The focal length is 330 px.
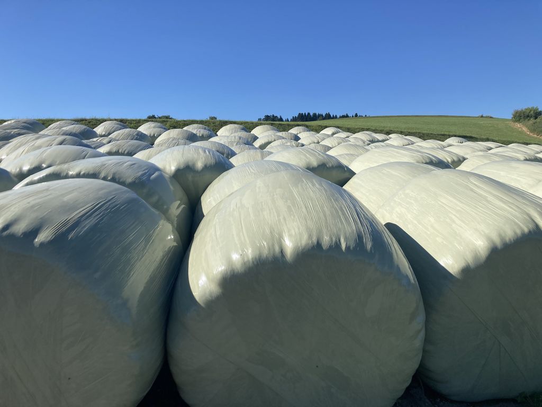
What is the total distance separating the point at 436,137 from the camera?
878 inches

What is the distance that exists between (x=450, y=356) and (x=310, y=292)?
93 cm

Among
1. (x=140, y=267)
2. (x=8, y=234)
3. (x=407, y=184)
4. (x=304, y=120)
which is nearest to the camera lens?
(x=8, y=234)

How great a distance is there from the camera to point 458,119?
37.1 metres

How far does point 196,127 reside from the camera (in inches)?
529

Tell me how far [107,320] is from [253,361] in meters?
0.65

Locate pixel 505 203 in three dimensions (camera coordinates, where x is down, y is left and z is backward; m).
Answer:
(0.00, -1.24, -1.76)

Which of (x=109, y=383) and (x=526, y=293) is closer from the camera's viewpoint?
(x=109, y=383)

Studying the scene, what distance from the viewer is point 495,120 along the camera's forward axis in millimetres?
36750

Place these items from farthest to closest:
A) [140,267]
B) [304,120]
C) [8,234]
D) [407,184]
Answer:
1. [304,120]
2. [407,184]
3. [140,267]
4. [8,234]

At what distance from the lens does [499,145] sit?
416 inches

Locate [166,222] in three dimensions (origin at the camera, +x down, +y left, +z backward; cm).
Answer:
(11, 60, -192)

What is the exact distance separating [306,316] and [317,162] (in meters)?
2.16

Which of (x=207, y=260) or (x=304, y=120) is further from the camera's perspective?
(x=304, y=120)

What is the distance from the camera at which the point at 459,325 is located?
1680 mm

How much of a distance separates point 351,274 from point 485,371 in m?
1.06

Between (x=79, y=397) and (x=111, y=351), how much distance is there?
0.26m

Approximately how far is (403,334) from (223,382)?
853mm

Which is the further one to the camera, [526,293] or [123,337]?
[526,293]

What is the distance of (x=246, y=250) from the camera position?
4.51 feet

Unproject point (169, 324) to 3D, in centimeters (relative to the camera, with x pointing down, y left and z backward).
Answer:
(56, 47, -155)

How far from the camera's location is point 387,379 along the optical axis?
1589mm

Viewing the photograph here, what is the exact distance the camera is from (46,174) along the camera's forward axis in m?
2.15
